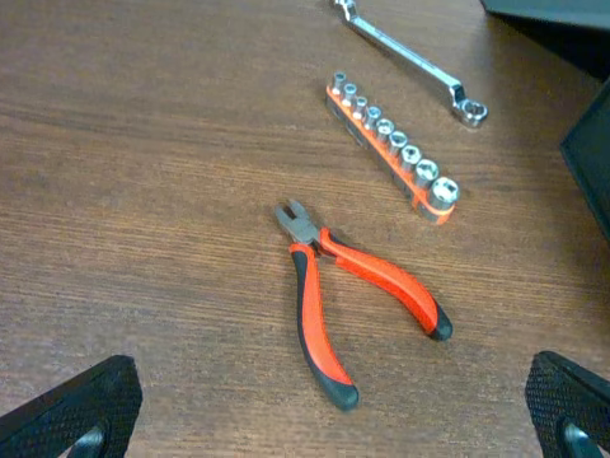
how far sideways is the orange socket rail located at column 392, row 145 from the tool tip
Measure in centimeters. Around 3 cm right.
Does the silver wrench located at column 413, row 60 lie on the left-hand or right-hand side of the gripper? I'm going with right.
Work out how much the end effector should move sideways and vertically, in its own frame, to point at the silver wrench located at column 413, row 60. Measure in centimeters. It's 6 cm right and 5 cm up in the gripper's frame.
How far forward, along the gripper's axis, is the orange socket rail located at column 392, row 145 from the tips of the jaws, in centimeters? 17 cm or so.
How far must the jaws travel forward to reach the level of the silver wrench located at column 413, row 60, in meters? Something like 0.26 m.
